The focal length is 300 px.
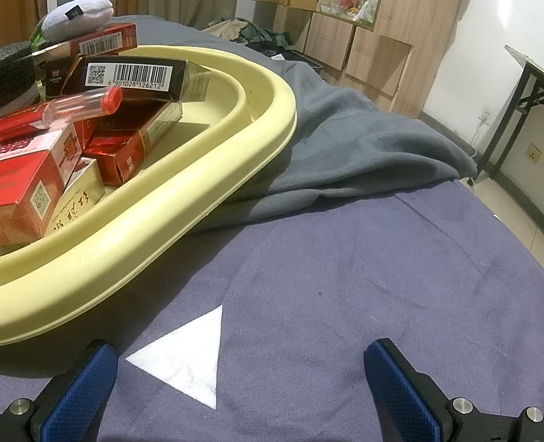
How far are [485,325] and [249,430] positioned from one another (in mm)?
116

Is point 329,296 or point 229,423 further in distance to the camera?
point 329,296

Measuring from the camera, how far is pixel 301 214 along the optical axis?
15.7 centimetres

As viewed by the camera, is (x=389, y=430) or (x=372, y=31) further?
(x=372, y=31)

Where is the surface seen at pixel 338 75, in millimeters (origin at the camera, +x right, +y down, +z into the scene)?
(413, -879, 1647)

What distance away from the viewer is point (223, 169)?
10.7 cm

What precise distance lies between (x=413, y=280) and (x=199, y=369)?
102 mm

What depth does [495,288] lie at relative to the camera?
0.13 meters

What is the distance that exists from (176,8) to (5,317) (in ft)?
7.81

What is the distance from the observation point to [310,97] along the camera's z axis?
248mm

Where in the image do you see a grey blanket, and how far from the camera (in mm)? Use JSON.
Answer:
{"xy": [360, 142], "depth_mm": 196}

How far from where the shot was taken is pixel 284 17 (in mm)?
1742

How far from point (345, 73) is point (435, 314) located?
179.1 cm

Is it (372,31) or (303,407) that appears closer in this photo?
(303,407)

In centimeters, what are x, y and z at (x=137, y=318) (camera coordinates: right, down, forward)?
(-5.1, 3.7, 10.3)

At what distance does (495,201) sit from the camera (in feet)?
3.78

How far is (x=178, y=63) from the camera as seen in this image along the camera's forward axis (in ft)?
0.43

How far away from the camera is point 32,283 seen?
0.06 meters
